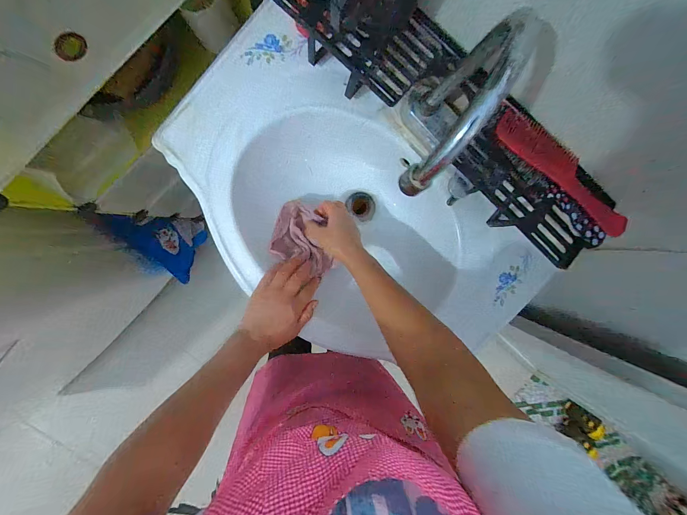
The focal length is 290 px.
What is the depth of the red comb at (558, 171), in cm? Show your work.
Edges: (500, 116), (626, 226)
Actual span ~ 20.1 cm
Apparent span = sqrt((626 - 500)**2 + (226 - 116)**2) = 167 px
Distance from the camera = focal length * actual span / apparent span = 290 * 20.1 / 167 = 34.9 cm
